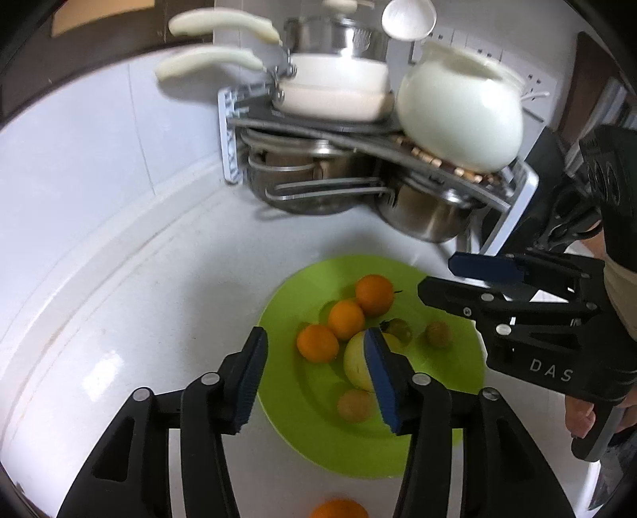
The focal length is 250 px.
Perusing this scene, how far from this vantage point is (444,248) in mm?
326

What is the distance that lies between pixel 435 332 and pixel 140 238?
37.1 centimetres

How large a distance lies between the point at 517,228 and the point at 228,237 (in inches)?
14.67

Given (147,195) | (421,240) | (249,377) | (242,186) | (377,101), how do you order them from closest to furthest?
(249,377)
(377,101)
(147,195)
(421,240)
(242,186)

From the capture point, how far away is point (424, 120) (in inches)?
7.45

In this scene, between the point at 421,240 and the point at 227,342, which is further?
the point at 421,240

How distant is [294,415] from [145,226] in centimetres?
29.5

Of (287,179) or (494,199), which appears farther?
(287,179)

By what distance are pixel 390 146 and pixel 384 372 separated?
236 mm

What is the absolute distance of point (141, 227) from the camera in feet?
0.874

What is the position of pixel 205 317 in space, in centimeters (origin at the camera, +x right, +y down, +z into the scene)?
(-11.0, 4.8, 22.5)

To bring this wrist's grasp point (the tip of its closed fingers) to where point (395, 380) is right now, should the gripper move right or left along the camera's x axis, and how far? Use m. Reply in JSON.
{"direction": "right", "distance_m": 0.029}

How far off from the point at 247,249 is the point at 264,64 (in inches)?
9.49

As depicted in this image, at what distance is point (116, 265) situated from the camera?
24.5 cm

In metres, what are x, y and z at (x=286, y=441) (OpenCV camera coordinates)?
(-0.021, 0.123, 0.144)

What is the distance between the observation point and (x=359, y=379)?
6.51 inches

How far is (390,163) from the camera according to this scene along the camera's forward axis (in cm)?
30.1

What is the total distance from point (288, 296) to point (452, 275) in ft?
0.718

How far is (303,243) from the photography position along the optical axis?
306 millimetres

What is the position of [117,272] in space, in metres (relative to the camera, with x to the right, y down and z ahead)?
(-0.261, 0.003, 0.245)

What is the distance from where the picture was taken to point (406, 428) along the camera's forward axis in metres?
0.063

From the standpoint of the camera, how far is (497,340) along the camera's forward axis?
72mm

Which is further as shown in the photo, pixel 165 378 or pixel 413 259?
pixel 413 259

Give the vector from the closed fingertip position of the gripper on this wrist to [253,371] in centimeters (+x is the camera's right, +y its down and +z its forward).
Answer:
(-2.5, 0.7, -3.8)

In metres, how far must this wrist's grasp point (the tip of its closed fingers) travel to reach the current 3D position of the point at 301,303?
0.101

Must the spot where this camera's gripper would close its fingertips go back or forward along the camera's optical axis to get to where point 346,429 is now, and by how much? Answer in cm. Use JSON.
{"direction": "forward", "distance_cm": 3.1}

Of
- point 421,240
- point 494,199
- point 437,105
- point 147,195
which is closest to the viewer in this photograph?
point 437,105
